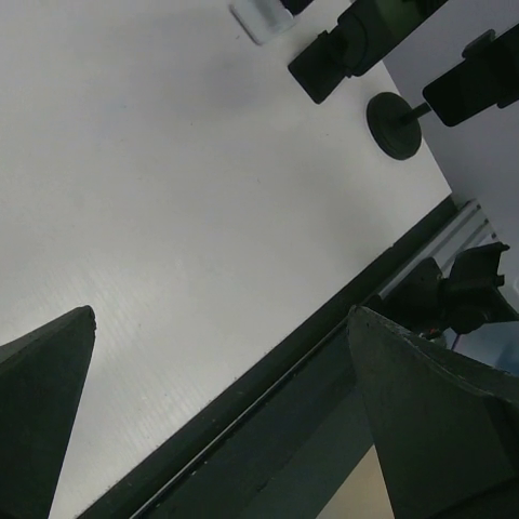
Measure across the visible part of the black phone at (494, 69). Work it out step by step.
True size ~ 7.1 cm
Edges: (480, 47), (511, 97)
Size in the image = sqrt((511 - 480)**2 + (97 - 47)**2) = 59 px
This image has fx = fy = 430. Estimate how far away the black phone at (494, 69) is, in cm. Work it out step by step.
Depth = focal length * true size / size in the image = 430 * 7.1 / 59 = 51.7 cm
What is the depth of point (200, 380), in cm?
41.1
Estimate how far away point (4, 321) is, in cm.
33.6
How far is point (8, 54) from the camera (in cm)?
38.7
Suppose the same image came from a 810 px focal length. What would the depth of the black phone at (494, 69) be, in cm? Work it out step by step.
Depth = focal length * true size / size in the image = 810 * 7.1 / 59 = 97.5 cm
